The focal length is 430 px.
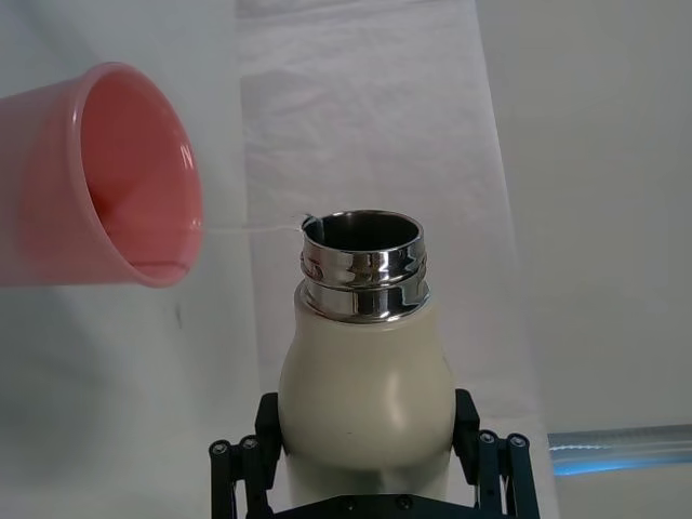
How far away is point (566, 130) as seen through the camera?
2.591 ft

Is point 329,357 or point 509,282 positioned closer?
point 329,357

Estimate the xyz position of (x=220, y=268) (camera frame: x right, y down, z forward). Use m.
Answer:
(-0.116, 0.002, 0.381)

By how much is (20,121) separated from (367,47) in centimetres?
53.1

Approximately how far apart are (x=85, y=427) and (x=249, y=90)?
48.1 centimetres

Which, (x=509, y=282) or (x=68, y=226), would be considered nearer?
(x=68, y=226)

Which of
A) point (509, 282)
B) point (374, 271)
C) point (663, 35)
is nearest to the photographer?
point (374, 271)

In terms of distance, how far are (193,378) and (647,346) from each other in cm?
72.9

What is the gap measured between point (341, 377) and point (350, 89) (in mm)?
489

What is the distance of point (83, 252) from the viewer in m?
0.11

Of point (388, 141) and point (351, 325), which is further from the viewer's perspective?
point (388, 141)

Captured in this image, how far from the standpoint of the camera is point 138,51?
0.947ft

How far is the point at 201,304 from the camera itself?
33.8 centimetres

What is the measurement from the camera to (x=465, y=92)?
53.8 cm

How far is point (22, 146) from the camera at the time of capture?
102mm

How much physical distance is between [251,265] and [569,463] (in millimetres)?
585

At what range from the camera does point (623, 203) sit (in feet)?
2.47

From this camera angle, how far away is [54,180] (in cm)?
10.0

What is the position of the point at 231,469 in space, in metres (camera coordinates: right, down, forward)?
(-0.041, 0.071, 0.147)

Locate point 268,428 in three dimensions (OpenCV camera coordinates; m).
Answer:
(-0.030, 0.061, 0.158)

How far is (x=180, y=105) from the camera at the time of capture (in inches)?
13.38

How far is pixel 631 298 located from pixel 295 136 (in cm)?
62.0

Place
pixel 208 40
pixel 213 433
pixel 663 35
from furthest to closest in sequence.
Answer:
pixel 663 35
pixel 208 40
pixel 213 433
